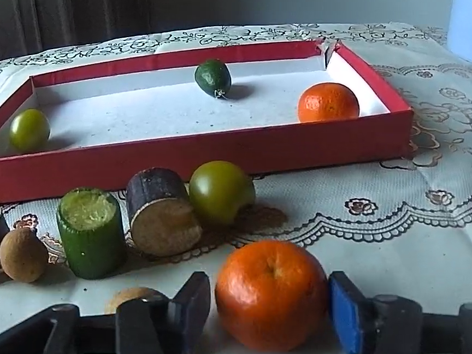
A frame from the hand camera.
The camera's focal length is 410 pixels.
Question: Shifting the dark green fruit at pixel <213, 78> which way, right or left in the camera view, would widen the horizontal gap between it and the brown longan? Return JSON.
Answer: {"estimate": "right"}

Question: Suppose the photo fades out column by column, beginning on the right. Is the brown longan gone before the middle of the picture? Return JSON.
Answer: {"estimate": "no"}

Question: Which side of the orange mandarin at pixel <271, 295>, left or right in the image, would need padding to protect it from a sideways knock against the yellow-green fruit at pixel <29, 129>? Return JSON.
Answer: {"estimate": "left"}

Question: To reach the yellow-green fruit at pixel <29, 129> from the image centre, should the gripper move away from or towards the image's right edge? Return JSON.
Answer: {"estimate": "away from"}

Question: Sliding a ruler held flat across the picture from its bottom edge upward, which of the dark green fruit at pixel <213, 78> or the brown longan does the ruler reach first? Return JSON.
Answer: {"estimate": "the brown longan"}

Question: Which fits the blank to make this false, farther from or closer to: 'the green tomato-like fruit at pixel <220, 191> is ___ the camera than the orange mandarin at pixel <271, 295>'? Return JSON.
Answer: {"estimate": "closer to"}

